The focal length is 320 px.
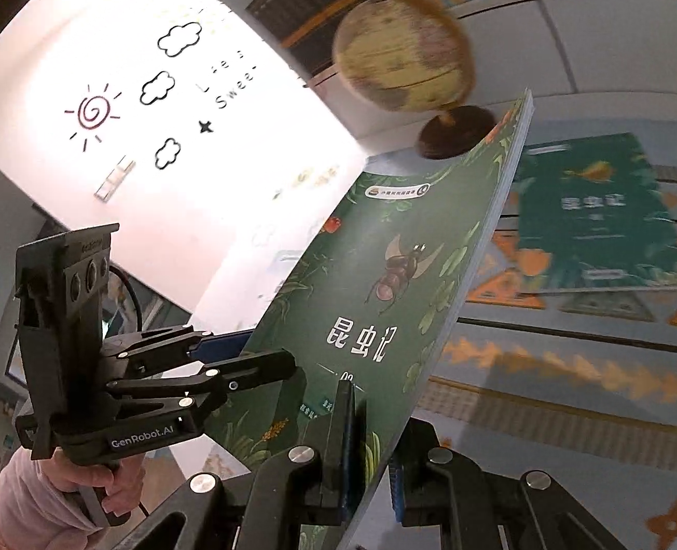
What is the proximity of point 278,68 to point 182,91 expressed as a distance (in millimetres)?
677

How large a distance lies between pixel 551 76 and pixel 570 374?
46.7cm

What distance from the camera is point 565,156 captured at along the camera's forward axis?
0.961ft

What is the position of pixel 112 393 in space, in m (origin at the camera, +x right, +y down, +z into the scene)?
(-0.123, 0.058, 0.131)

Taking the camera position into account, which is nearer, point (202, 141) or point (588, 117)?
point (588, 117)

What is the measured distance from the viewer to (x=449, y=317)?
0.329 feet

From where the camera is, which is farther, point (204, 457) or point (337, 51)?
point (204, 457)

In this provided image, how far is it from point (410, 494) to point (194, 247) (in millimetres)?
1677

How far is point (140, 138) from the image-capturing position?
1306 mm

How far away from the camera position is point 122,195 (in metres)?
1.282

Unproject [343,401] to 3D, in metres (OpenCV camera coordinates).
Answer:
(0.001, 0.043, 0.104)

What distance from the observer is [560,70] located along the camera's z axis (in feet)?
1.099

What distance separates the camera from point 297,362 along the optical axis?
181 millimetres

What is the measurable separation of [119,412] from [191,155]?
5.583 feet

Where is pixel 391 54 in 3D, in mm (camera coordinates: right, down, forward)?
(56, -268, 313)

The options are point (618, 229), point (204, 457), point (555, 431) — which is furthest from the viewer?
point (204, 457)

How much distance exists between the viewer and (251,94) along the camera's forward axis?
66.27 inches

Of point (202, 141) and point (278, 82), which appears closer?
point (202, 141)

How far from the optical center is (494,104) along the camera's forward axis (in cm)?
45.6

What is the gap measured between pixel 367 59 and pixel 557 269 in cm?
32.2

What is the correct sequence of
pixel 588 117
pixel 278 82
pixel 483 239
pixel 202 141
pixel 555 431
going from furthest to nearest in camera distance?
pixel 278 82, pixel 202 141, pixel 588 117, pixel 555 431, pixel 483 239

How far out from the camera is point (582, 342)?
0.189 m

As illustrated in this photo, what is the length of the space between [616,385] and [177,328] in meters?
0.328
